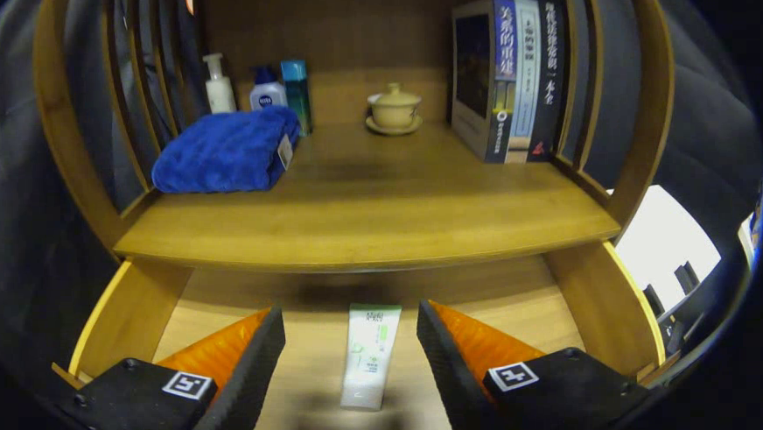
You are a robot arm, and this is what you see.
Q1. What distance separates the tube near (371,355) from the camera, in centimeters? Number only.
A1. 24.9

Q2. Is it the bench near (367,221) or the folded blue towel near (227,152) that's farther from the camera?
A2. folded blue towel

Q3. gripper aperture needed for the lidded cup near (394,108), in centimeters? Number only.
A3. 8.1

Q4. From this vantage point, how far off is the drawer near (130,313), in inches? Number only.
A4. 9.1

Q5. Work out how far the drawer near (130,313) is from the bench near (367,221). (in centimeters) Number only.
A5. 30.1

